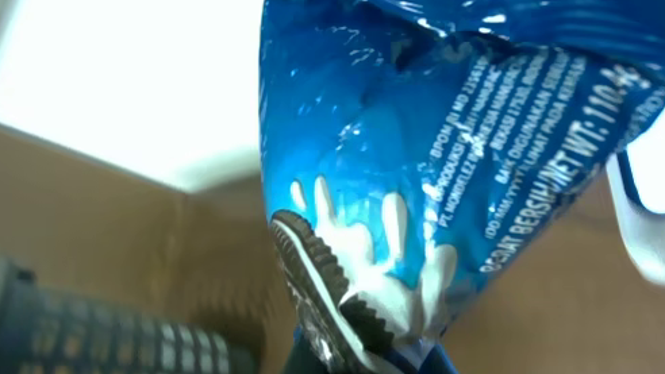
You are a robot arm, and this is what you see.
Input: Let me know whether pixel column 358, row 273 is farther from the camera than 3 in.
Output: No.
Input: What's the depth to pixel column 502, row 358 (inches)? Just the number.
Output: 12.8
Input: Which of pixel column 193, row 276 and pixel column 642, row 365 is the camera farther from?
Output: pixel column 193, row 276
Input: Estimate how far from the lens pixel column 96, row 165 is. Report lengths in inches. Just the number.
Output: 31.4
